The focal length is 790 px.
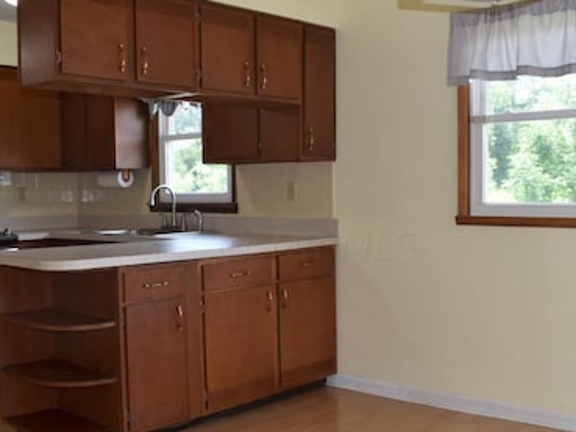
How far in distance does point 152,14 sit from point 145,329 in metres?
1.45

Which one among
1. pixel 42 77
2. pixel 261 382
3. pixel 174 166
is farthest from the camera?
pixel 174 166

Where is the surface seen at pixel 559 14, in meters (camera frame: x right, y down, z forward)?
(1.23, -0.91, 3.57)

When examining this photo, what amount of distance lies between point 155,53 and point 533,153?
1.86 meters

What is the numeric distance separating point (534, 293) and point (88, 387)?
7.13 ft

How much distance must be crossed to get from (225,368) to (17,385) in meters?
1.00

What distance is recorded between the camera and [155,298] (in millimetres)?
3640

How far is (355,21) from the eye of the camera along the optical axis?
449 centimetres

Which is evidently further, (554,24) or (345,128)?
(345,128)

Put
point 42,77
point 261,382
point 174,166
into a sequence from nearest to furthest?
point 42,77 → point 261,382 → point 174,166

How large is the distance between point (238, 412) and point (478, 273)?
1.44 meters

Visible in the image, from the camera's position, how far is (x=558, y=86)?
3.70 m

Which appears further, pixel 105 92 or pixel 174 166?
pixel 174 166

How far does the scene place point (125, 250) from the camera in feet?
12.1

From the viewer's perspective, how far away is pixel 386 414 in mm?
4022

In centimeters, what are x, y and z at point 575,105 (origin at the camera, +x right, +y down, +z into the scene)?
(134, -52, 365)

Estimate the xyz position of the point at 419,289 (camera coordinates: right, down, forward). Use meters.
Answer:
(0.71, 0.40, 4.25)

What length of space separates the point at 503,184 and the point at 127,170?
2.95 metres

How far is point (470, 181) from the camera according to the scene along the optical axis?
4.01m

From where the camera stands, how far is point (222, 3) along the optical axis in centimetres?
398

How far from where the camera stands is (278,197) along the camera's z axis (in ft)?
15.9

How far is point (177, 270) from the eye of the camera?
373 cm

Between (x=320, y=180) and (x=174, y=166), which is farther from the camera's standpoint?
(x=174, y=166)
